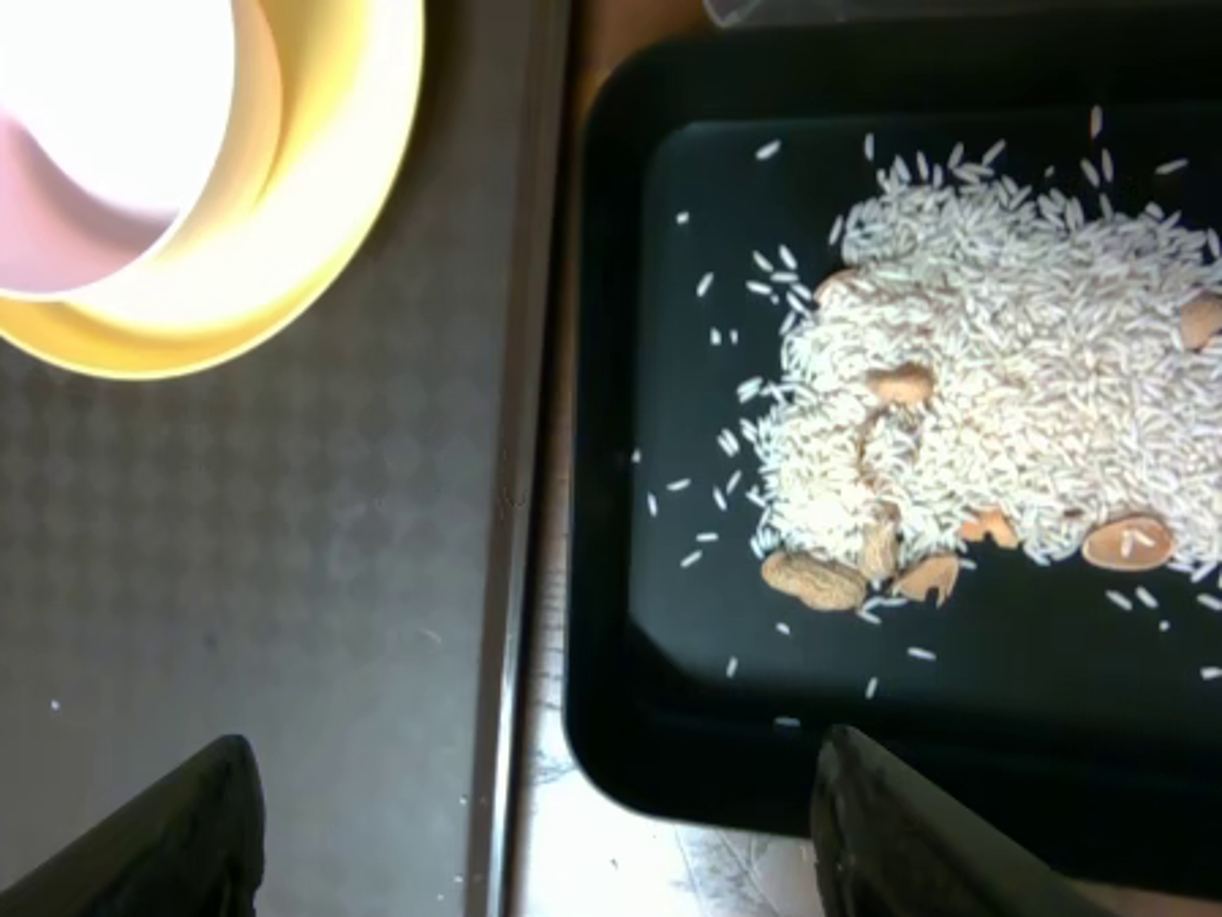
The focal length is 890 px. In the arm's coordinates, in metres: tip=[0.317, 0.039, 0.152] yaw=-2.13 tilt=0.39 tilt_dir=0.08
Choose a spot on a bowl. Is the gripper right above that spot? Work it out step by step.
Bowl: pixel (66, 121)
Spot straight below the gripper: (660, 545)
Offset right in the image ≈ -0.186 m
Offset up in the image ≈ 0.125 m
Image right, in the arm's axes = (cos(yaw), sin(yaw)) = (cos(-2.13), sin(-2.13)) = (-0.531, -0.848)
Image up, in the arm's axes = (-sin(yaw), cos(yaw)) = (0.848, -0.531)
Move = offset right × image right + offset up × image up = -0.186 × (-0.531, -0.848) + 0.125 × (0.848, -0.531) = (0.205, 0.091) m
New position = tip + move = (0.317, 0.039) + (0.205, 0.091) = (0.522, 0.130) m
Length of the move = √(0.205² + 0.091²) = 0.224 m
Lined up (within 0.02 m)? 0.224 ≥ 0.02, so no
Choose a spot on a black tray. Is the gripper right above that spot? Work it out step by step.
Black tray: pixel (175, 561)
Spot straight below the gripper: (660, 545)
Offset right in the image ≈ -0.159 m
Offset up in the image ≈ -0.015 m
Image right, in the arm's axes = (cos(yaw), sin(yaw)) = (cos(-2.13), sin(-2.13)) = (-0.531, -0.848)
Image up, in the arm's axes = (-sin(yaw), cos(yaw)) = (0.848, -0.531)
Move = offset right × image right + offset up × image up = -0.159 × (-0.531, -0.848) + (-0.015) × (0.848, -0.531) = (0.072, 0.143) m
New position = tip + move = (0.317, 0.039) + (0.072, 0.143) = (0.389, 0.182) m
Length of the move = √(0.072² + 0.143²) = 0.160 m
Lined up (within 0.02 m)? 0.160 ≥ 0.02, so no
